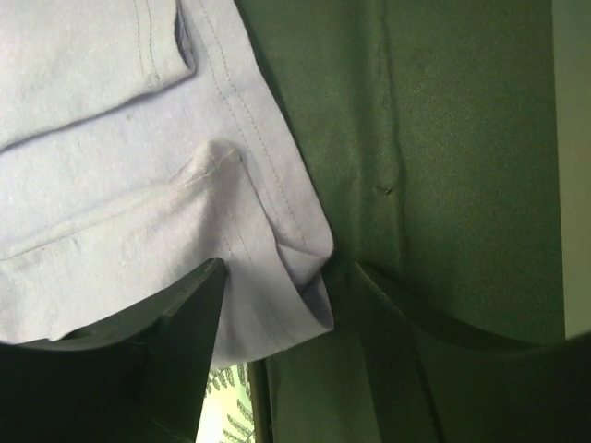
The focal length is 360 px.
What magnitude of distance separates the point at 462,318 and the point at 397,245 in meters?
0.04

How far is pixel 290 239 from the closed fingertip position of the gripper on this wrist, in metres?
0.01

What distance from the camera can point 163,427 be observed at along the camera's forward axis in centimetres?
8.2

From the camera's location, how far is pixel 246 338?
15.4 cm

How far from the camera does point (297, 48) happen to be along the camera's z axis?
14.3cm

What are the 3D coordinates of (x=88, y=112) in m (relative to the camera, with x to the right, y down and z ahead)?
(-0.094, -0.053, 0.169)

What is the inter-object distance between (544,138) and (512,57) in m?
0.03

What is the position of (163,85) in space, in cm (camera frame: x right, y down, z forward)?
(-5.5, -6.1, 15.8)

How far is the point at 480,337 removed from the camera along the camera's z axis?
0.241 ft

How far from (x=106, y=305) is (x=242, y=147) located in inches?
4.14

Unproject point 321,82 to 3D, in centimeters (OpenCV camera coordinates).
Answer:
(1.3, -5.6, 14.2)

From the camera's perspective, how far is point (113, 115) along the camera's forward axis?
0.17 m

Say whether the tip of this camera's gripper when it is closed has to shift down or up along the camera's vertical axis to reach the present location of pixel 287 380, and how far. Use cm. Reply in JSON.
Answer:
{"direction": "down", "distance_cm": 5.0}

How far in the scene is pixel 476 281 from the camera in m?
0.13

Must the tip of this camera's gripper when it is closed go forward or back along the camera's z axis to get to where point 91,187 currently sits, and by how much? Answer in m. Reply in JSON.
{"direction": "forward", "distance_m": 0.025}

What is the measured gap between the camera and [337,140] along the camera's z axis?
14.2cm

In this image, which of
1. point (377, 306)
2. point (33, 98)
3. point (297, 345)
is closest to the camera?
point (377, 306)

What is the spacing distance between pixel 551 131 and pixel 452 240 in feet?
0.16

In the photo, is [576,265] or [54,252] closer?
[576,265]

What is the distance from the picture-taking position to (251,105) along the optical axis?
148mm

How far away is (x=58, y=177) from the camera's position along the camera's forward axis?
0.587 ft

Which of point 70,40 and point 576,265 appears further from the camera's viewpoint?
point 70,40

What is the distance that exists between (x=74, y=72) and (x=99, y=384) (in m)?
0.17

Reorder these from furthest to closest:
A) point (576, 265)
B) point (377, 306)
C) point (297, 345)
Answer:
1. point (297, 345)
2. point (576, 265)
3. point (377, 306)

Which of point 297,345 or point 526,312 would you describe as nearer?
point 526,312

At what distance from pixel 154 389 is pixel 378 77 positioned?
12.5 cm

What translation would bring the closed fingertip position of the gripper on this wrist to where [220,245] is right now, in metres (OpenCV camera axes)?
(-0.027, -0.010, 0.001)
